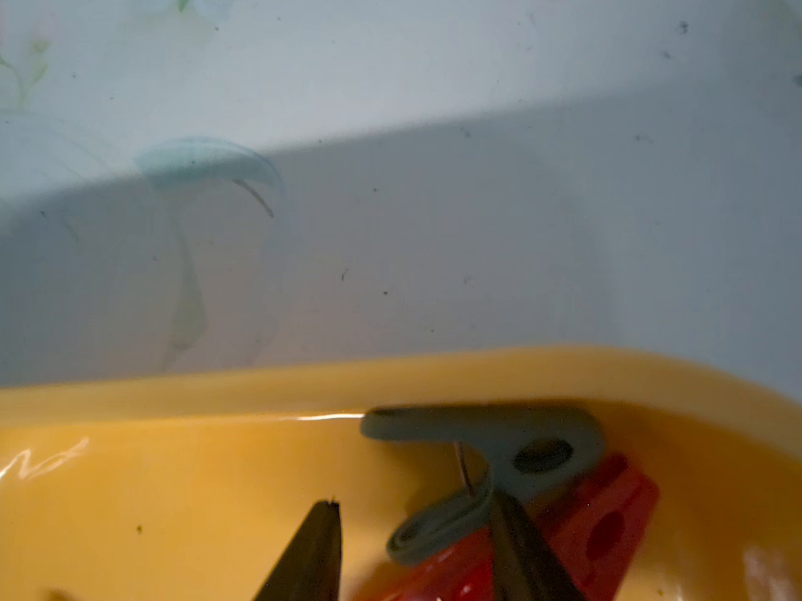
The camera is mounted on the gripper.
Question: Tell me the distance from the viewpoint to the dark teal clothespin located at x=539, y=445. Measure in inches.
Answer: 3.9

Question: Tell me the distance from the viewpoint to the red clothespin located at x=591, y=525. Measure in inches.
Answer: 3.7

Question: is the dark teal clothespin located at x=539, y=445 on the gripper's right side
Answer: Yep.

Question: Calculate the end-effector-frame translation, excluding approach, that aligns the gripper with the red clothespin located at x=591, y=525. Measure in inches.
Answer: right: 1.7 and down: 0.0

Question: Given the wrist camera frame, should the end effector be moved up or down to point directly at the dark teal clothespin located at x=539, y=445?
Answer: up

